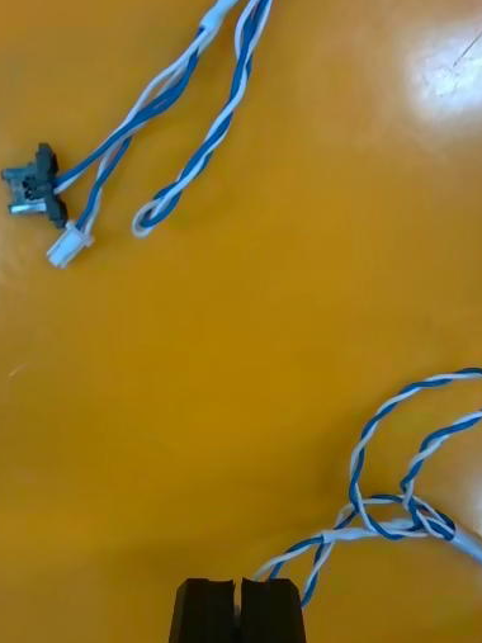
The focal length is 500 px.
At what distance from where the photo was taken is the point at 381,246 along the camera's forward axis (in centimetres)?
10.7

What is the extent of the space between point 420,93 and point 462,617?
13.0 centimetres

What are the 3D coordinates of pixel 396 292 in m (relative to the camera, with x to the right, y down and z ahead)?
(0.034, -0.006, 0.109)

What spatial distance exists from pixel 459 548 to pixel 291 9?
129 mm

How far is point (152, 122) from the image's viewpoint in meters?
0.099

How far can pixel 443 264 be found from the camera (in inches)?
4.26

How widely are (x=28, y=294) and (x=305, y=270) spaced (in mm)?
58

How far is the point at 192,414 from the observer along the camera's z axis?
112 millimetres

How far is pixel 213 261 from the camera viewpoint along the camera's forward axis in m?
0.105

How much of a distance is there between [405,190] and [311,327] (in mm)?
34

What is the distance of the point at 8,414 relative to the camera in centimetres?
11.0

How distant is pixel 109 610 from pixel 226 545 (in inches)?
1.37

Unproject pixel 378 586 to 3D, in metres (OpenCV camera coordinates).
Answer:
(0.036, 0.069, 0.125)

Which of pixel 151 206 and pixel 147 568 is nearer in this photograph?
pixel 151 206

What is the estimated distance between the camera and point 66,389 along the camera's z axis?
109 millimetres

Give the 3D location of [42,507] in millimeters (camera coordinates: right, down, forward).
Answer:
(-47, 44, 115)

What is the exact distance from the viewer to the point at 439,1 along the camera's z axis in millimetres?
98

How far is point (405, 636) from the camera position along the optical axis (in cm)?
12.9

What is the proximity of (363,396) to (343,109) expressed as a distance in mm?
61
